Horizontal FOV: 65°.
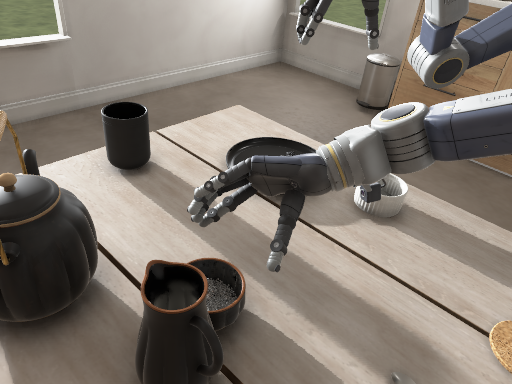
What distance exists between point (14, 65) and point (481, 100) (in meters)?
2.52

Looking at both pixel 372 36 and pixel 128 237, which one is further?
pixel 372 36

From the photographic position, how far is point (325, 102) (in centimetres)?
316.4

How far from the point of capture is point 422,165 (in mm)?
461

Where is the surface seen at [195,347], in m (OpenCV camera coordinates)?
(-0.056, 0.144, 0.373)

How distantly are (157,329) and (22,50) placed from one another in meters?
2.45

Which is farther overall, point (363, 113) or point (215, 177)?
point (363, 113)

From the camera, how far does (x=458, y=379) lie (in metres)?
0.47

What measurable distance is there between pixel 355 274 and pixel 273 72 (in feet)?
10.80

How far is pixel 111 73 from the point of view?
2721 mm

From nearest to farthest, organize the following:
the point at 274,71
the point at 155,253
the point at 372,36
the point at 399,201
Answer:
the point at 155,253 < the point at 372,36 < the point at 399,201 < the point at 274,71

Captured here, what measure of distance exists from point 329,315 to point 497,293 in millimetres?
267

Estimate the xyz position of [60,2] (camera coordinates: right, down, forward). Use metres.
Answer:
(-1.113, -1.078, 2.283)

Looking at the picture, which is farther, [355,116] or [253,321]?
[355,116]

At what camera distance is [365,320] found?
528mm

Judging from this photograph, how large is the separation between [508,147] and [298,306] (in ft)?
1.01

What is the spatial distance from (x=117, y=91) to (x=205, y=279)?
2709 mm

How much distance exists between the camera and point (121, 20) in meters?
2.61

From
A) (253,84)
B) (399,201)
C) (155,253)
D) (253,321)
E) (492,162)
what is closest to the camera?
(253,321)

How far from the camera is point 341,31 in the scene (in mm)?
3428

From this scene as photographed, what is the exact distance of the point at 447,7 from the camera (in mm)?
688

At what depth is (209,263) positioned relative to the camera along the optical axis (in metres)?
0.53

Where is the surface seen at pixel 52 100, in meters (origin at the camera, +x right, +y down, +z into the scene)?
(-1.265, -0.569, 2.494)
